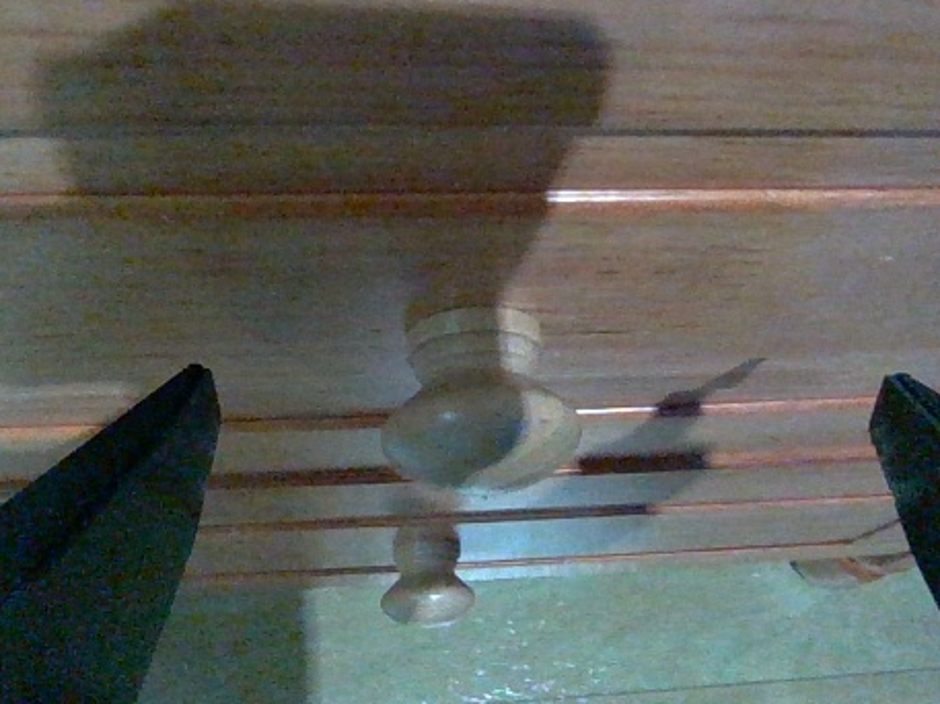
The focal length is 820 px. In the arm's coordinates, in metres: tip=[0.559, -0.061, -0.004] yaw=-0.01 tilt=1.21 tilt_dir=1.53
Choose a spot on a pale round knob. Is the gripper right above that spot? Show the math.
Pale round knob: at (426, 597)
Spot straight below the gripper: (542, 402)
Error right in the image ~ -0.006 m
Error up in the image ~ 0.015 m (measured parallel to the ground, though from here the point appears below the landing spot)
Image right, in the arm's axes = (cos(yaw), sin(yaw)) = (cos(-0.01), sin(-0.01)) = (1.000, -0.010)
Image up, in the arm's axes = (-sin(yaw), cos(yaw)) = (0.010, 1.000)
Move = error right * image right + error up * image up = -0.006 * (1.000, -0.010) + 0.015 * (0.010, 1.000) = (-0.006, 0.015) m
New position = tip + move = (0.559, -0.061) + (-0.006, 0.015) = (0.553, -0.046) m
Distance to move = sqrt((-0.006)**2 + 0.015**2) = 0.016 m
Lined up (within 0.02 m)? 0.016 < 0.02, so yes
